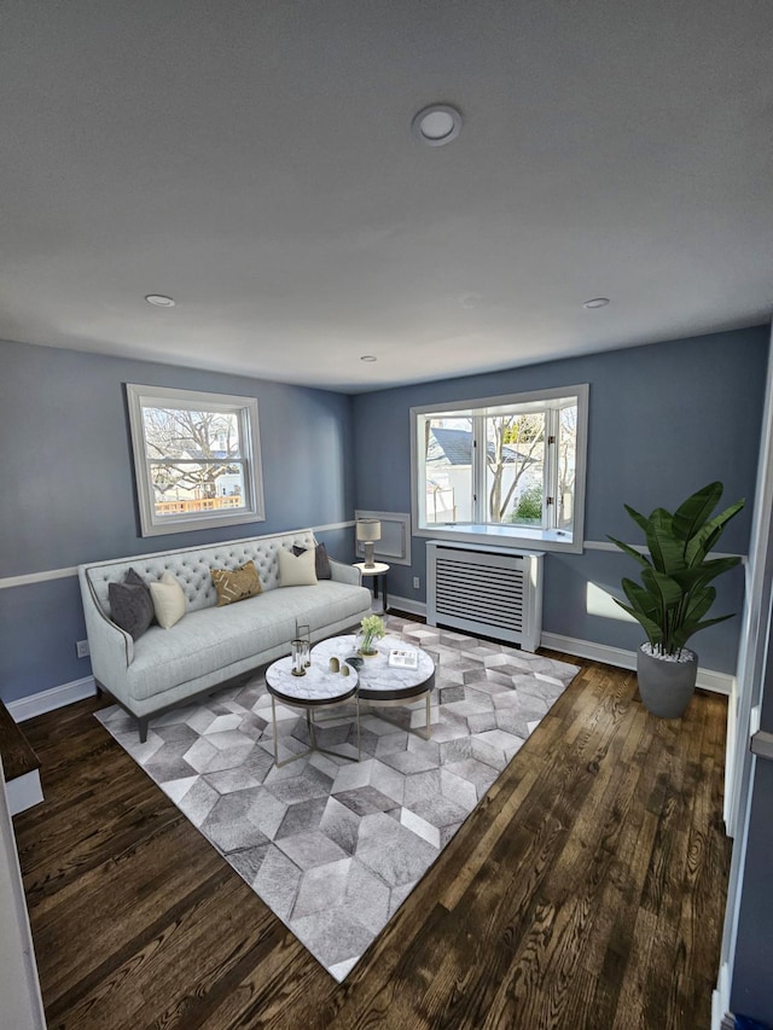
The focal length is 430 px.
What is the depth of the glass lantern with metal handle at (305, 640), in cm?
260.2
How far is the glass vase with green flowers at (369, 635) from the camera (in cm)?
273.6
